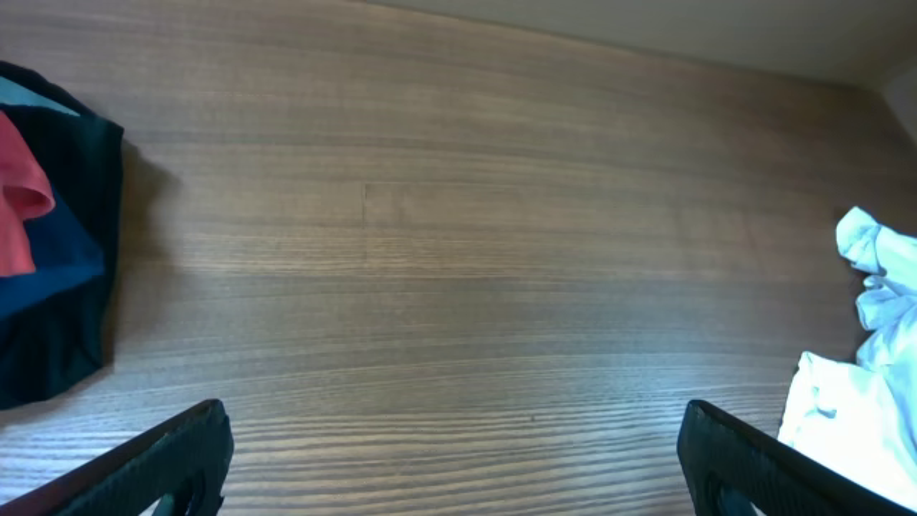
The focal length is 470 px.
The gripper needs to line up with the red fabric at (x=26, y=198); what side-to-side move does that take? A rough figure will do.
245 mm to the left, approximately.
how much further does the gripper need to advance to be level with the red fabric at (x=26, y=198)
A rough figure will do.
178 mm or so.
